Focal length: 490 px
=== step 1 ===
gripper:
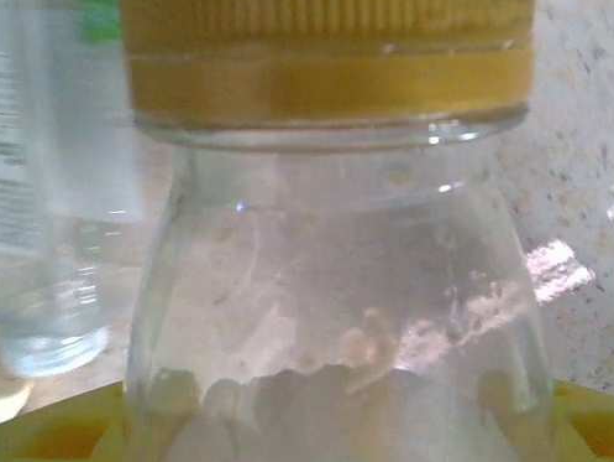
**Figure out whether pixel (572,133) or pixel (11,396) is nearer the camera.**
Pixel (572,133)

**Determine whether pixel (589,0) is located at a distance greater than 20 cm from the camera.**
No

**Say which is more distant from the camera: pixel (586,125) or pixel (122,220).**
Pixel (122,220)

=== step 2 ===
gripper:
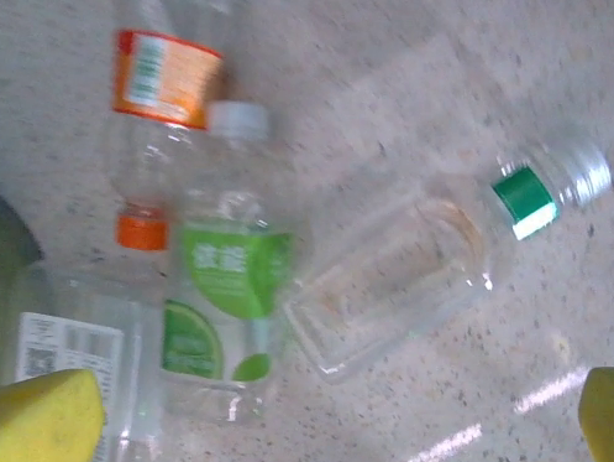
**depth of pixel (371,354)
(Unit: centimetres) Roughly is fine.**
About 28 cm

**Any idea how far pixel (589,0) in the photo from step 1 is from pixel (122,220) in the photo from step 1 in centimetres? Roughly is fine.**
About 19 cm

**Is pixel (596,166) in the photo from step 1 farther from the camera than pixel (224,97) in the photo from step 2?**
No

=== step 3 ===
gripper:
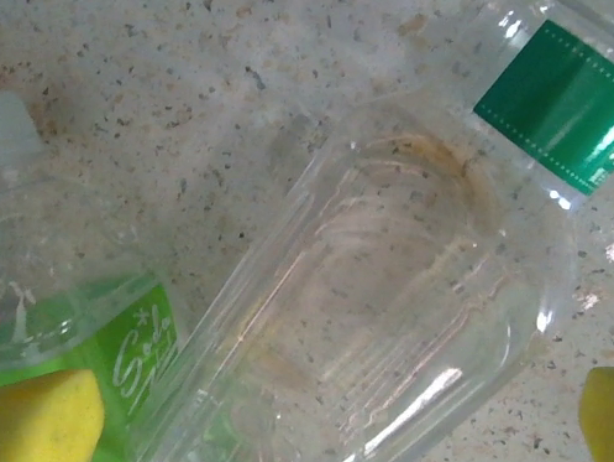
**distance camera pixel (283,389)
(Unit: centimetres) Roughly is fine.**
About 17 cm

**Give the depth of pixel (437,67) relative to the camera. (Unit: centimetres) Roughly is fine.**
About 12 cm

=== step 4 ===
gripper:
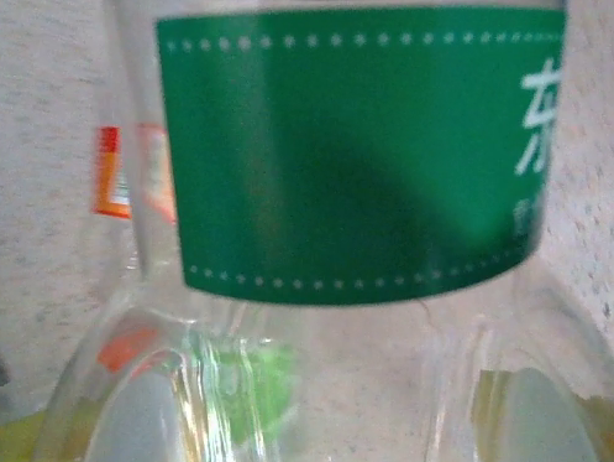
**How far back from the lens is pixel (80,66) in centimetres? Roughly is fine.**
About 29 cm

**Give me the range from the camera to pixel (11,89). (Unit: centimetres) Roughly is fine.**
About 30 cm

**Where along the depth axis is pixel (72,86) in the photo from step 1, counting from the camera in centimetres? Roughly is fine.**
About 15 cm

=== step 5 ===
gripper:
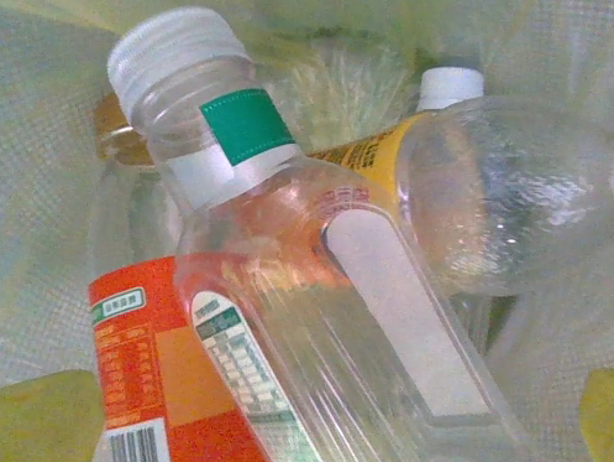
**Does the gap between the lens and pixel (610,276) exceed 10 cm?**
Yes

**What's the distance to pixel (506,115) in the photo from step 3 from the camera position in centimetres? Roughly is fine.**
About 8 cm

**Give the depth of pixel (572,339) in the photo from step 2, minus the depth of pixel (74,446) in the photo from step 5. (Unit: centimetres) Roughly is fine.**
16 cm

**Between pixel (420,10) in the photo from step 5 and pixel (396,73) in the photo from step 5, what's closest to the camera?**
Pixel (420,10) in the photo from step 5

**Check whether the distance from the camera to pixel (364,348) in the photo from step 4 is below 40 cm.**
Yes

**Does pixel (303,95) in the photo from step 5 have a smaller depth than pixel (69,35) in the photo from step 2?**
Yes

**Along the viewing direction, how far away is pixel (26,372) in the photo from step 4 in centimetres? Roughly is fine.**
About 29 cm

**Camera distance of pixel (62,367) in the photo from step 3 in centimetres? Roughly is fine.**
About 12 cm

